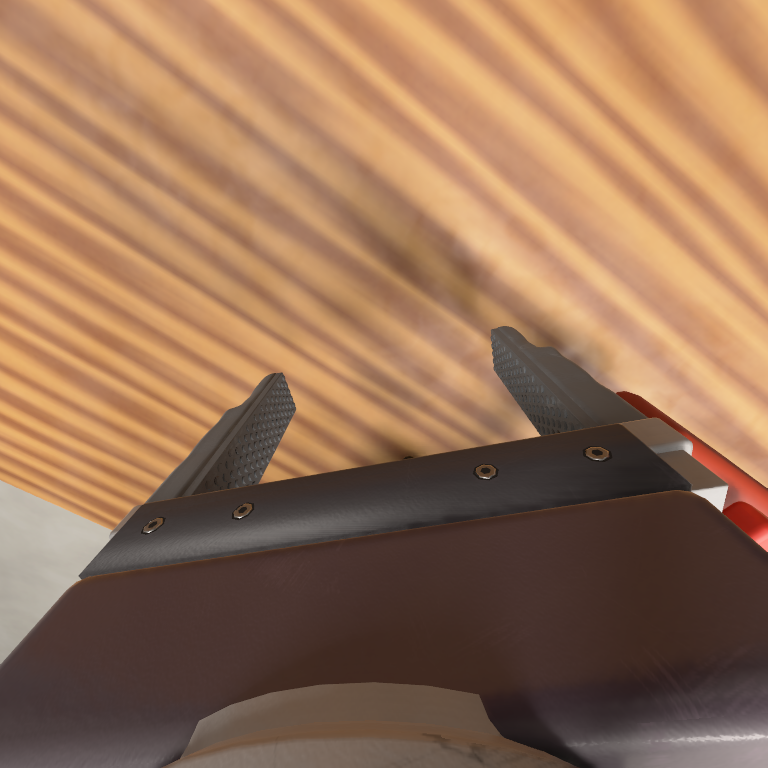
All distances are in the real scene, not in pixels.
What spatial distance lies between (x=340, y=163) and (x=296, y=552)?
209mm

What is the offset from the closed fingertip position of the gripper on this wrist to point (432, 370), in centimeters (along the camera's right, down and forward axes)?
(3.3, -0.3, 6.3)

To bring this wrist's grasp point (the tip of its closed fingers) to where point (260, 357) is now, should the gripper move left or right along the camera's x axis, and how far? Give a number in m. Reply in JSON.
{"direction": "left", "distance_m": 0.093}

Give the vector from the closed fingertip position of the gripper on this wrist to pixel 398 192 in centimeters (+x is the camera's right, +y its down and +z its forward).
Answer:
(0.6, -10.6, 1.7)

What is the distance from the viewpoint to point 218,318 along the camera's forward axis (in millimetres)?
243

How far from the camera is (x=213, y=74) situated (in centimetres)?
18.5

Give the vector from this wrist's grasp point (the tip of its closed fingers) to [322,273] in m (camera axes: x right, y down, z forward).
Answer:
(-0.042, -0.065, 0.040)

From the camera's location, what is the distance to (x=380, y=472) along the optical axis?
0.242 feet

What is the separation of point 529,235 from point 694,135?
0.298ft

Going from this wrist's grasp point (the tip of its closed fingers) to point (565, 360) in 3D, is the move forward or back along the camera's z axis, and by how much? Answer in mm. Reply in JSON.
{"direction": "back", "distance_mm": 61}

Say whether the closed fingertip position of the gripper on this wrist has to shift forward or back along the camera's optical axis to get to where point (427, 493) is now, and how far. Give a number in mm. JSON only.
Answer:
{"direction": "back", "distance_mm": 121}

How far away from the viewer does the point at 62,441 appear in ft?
0.98

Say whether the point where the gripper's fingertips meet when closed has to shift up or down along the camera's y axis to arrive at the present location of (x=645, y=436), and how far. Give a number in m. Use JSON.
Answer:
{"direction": "down", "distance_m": 0.019}

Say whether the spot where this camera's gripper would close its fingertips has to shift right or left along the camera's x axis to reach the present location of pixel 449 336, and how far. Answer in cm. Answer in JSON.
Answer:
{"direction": "right", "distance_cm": 4.3}

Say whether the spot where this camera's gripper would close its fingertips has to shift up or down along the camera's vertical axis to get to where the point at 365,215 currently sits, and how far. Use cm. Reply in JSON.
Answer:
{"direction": "up", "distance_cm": 9.5}

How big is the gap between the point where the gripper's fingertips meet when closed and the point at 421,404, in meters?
0.08

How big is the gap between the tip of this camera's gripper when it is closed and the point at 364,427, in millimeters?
98

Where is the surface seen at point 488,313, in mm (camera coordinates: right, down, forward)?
(69, -47, 229)

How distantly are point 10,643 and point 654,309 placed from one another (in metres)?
3.28

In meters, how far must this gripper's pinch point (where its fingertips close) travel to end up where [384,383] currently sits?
0.07
